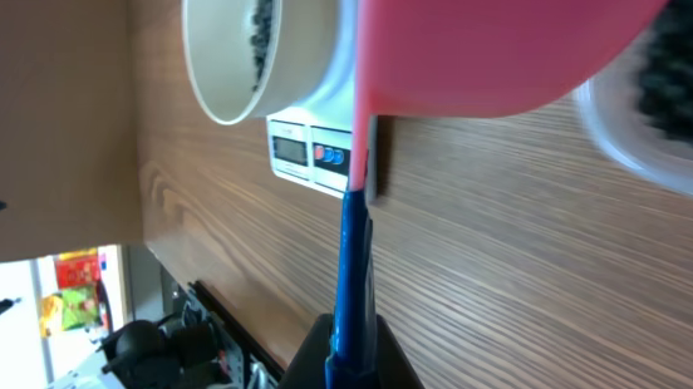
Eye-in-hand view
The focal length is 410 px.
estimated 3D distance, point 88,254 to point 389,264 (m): 2.367
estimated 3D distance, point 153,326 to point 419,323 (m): 0.425
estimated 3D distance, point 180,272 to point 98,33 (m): 0.548
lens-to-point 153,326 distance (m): 0.581
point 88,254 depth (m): 2.215
